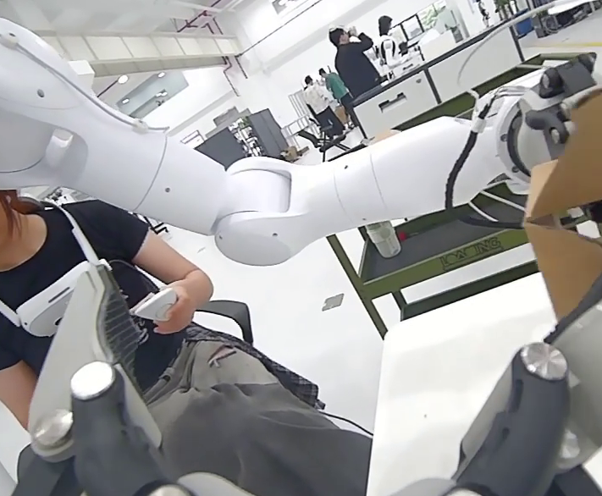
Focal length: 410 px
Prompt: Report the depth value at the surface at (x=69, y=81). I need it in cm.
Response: Seen from the camera, the surface at (x=69, y=81) lies at a depth of 35.2 cm.

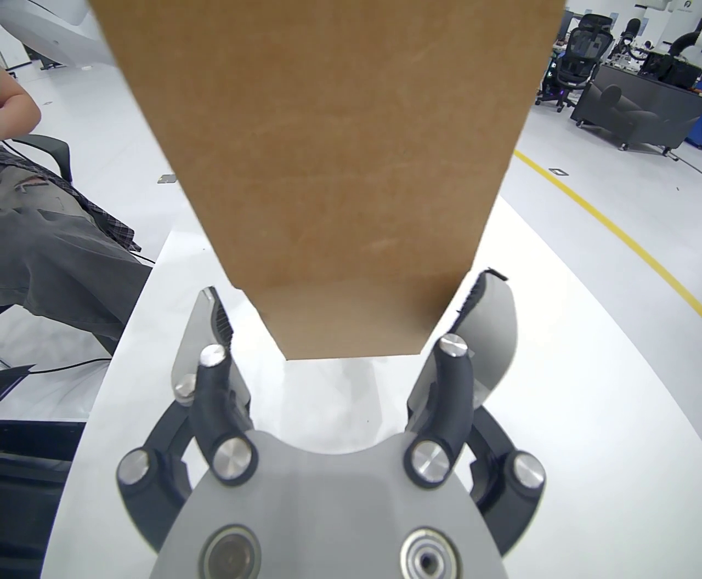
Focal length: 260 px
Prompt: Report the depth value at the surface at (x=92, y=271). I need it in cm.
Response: Seen from the camera, the surface at (x=92, y=271) lies at a depth of 46.2 cm.

